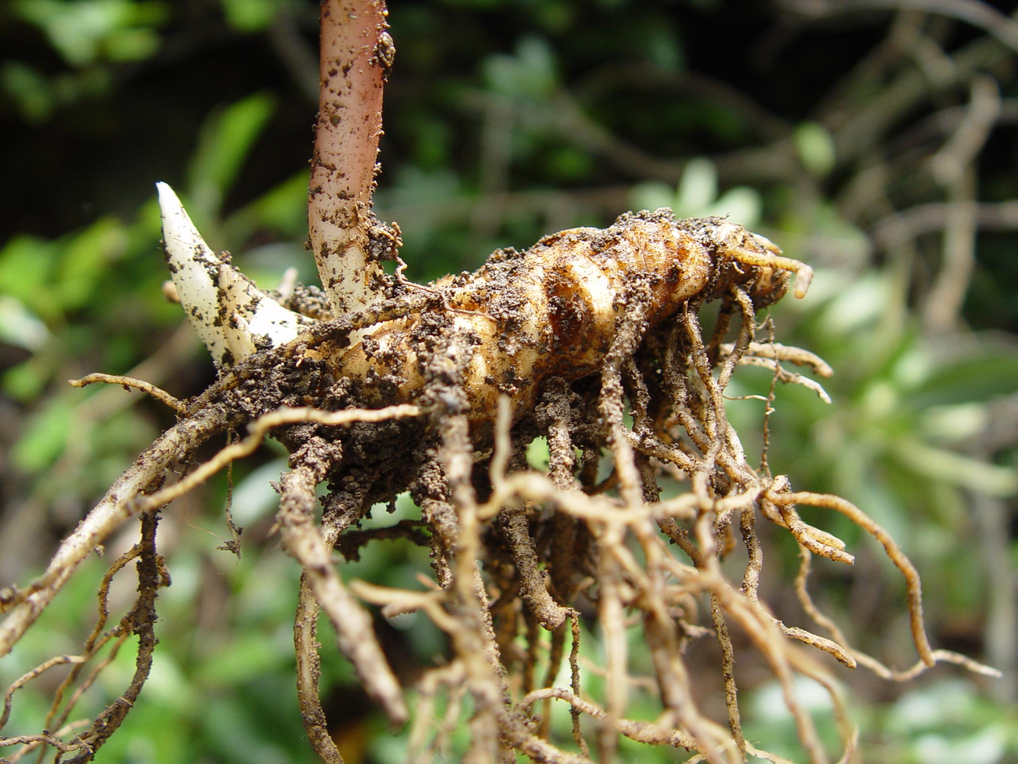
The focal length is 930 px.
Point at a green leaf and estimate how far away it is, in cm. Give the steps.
Location: (225, 151)
Opposite edges: (191, 213), (257, 93)
Apparent span = sqrt((257 - 191)^2 + (213 - 93)^2) = 137 px
Real span: about 4.4 cm
Depth = focal length * real span / apparent span = 930 * 4.4 / 137 = 29.9 cm
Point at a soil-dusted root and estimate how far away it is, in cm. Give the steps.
Location: (562, 306)
Opposite edges: (338, 376), (766, 242)
Apparent span = sqrt((766 - 338)^2 + (376 - 242)^2) = 448 px
Real span: about 6.3 cm
Depth = focal length * real span / apparent span = 930 * 6.3 / 448 = 13.1 cm
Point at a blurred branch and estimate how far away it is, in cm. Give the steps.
Location: (953, 257)
Opposite edges: (939, 332), (971, 167)
Apparent span = sqrt((971 - 939)^2 + (332 - 167)^2) = 168 px
Real span: about 6.1 cm
Depth = focal length * real span / apparent span = 930 * 6.1 / 168 = 33.8 cm
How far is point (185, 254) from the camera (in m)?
0.130
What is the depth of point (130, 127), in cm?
39.1
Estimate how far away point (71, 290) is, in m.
0.285
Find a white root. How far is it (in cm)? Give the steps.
Location: (221, 293)
Opposite edges: (156, 184), (264, 346)
Apparent span = sqrt((264 - 156)^2 + (346 - 184)^2) = 195 px
Real span: about 2.8 cm
Depth = focal length * real span / apparent span = 930 * 2.8 / 195 = 13.4 cm
